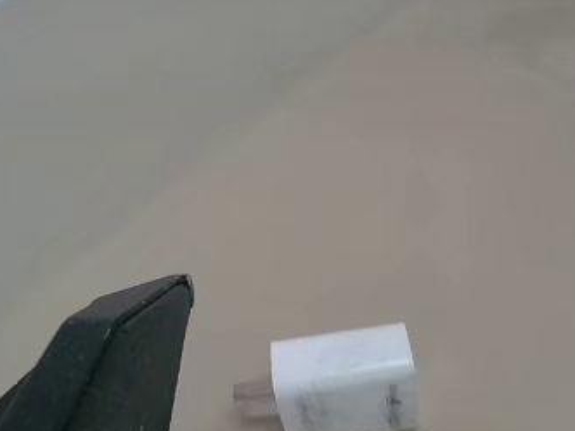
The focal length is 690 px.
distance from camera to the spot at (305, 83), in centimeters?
Estimated at 42.8 cm.
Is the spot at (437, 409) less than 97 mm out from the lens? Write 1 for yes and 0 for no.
0
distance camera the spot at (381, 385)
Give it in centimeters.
Somewhere near 20.7 cm.
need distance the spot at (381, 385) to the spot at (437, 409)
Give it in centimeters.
Best guess: 3.3 cm.
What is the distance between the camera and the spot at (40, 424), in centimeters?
Somewhere near 6.3 cm.
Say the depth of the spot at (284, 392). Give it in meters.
About 0.205 m from the camera.
